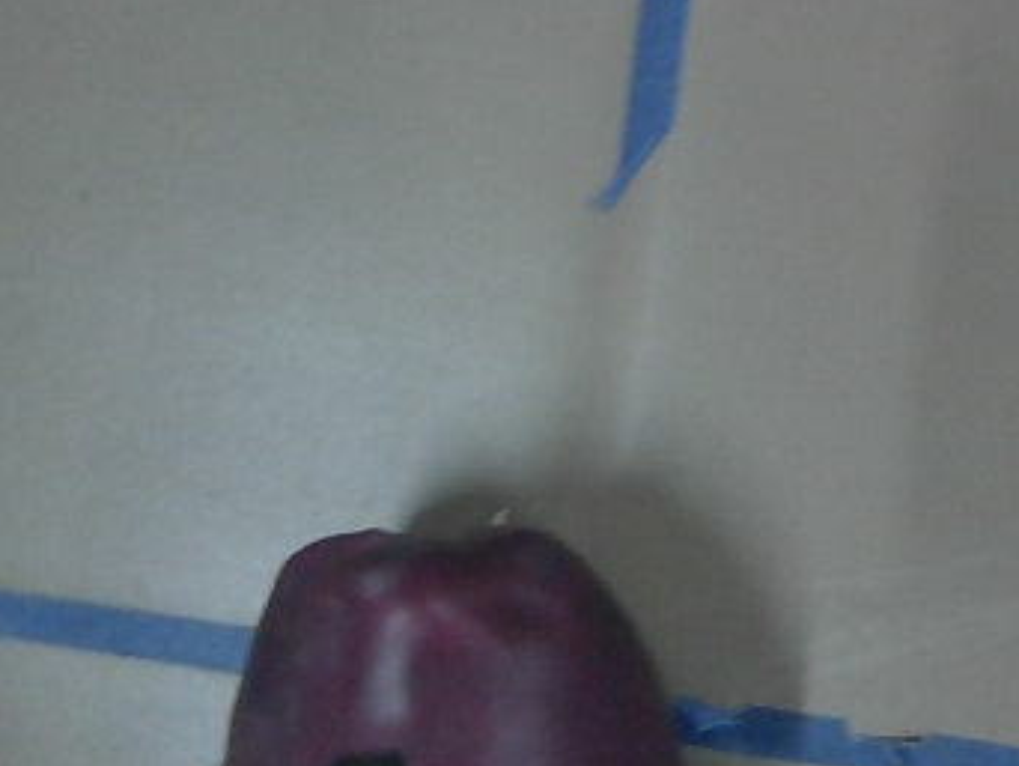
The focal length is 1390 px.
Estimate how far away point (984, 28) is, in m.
0.27
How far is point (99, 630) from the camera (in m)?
0.29
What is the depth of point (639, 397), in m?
0.28
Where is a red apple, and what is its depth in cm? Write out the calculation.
Position in the image: (478, 654)
Edge pixels: (227, 758), (680, 758)
Apparent span = 680 - 227 = 453 px
Physical span ≈ 8.1 cm
Distance from the camera = focal length * physical span / apparent span = 1390 * 8.1 / 453 = 24.9 cm
